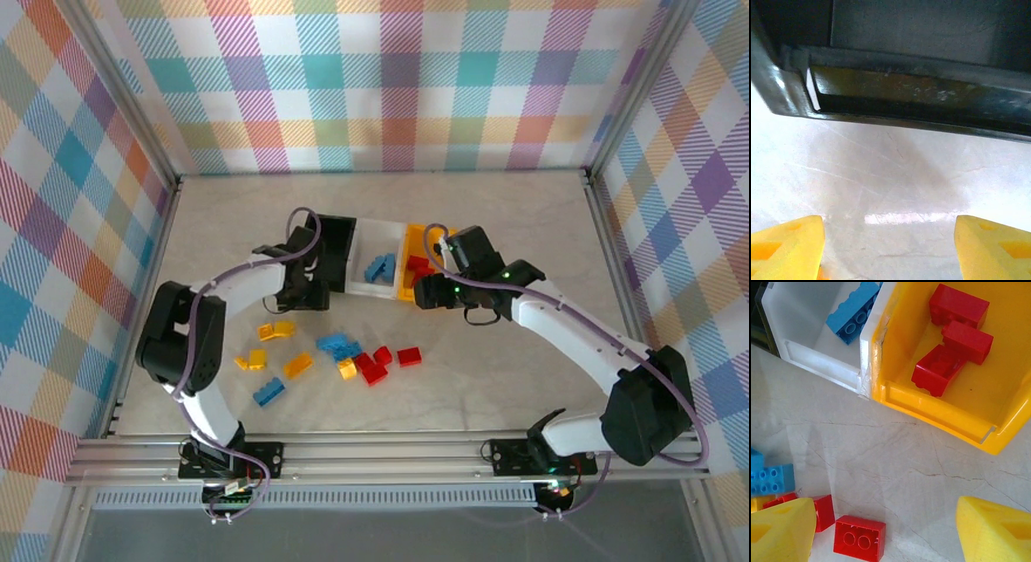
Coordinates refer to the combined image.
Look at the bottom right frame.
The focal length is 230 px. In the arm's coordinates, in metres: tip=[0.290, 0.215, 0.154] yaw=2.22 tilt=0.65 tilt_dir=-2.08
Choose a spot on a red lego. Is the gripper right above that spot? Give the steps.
Red lego: pixel (859, 539)
Going straight down, the gripper lands at: (925, 475)
Error right in the picture ≈ -0.063 m
Error up in the picture ≈ -0.060 m
Picture right, in the arm's axes = (cos(yaw), sin(yaw)) = (cos(2.22), sin(2.22)) = (-0.605, 0.797)
Picture up, in the arm's axes = (-sin(yaw), cos(yaw)) = (-0.797, -0.605)
Move = error right × picture right + error up × picture up = -0.063 × (-0.605, 0.797) + (-0.060) × (-0.797, -0.605) = (0.086, -0.014) m
New position = tip + move = (0.290, 0.215) + (0.086, -0.014) = (0.376, 0.201) m
Length of the move = √(0.086² + (-0.014)²) = 0.087 m
Lined up (within 0.02 m)? 0.087 ≥ 0.02, so no
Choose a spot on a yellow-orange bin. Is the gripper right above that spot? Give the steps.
Yellow-orange bin: pixel (1024, 407)
Going straight down, the gripper lands at: (925, 475)
Error right in the picture ≈ 0.072 m
Error up in the picture ≈ 0.050 m
Picture right, in the arm's axes = (cos(yaw), sin(yaw)) = (cos(2.22), sin(2.22)) = (-0.605, 0.797)
Picture up, in the arm's axes = (-sin(yaw), cos(yaw)) = (-0.797, -0.605)
Move = error right × picture right + error up × picture up = 0.072 × (-0.605, 0.797) + 0.050 × (-0.797, -0.605) = (-0.083, 0.027) m
New position = tip + move = (0.290, 0.215) + (-0.083, 0.027) = (0.207, 0.242) m
Length of the move = √((-0.083)² + 0.027²) = 0.087 m
Lined up (within 0.02 m)? 0.087 ≥ 0.02, so no
